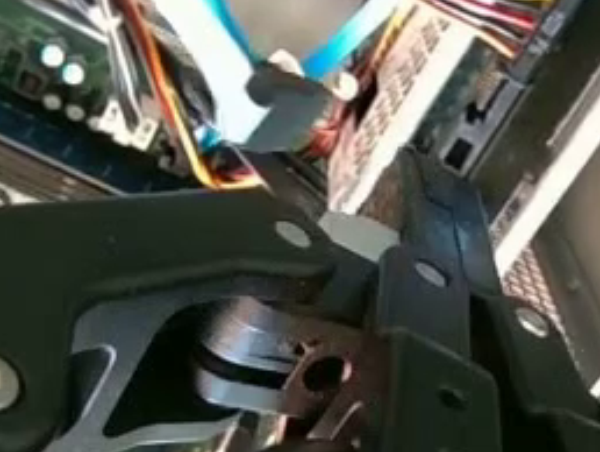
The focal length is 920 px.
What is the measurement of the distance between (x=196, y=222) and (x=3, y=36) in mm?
278

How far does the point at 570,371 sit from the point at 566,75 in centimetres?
11.6

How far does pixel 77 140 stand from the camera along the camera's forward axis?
0.362 meters

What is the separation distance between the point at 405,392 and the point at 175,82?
235mm

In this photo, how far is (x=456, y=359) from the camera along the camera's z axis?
100mm

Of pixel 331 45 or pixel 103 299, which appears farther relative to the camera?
pixel 331 45

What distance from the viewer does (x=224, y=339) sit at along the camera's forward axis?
0.368ft

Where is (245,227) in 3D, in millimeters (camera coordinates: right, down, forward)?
(-7, 0, 114)

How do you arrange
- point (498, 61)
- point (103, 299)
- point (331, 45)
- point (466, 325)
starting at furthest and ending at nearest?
point (331, 45), point (498, 61), point (466, 325), point (103, 299)

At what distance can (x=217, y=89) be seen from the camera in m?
0.154

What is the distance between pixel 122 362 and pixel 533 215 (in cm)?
15.3

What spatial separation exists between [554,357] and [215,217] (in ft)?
0.157

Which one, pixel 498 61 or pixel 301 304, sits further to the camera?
pixel 498 61

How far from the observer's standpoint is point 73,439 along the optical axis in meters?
0.095

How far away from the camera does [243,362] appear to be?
113 millimetres

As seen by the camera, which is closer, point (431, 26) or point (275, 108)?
point (275, 108)

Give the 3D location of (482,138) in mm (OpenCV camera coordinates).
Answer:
(45, -21, 223)

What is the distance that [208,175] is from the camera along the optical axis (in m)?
0.339

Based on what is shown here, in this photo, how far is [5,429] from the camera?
71mm

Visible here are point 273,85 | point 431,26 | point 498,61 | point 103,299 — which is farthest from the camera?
point 431,26

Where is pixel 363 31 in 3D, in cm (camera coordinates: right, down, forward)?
(2.1, -6.3, 30.3)

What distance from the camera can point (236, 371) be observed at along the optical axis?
11.3cm

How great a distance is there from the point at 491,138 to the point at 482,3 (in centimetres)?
3.6
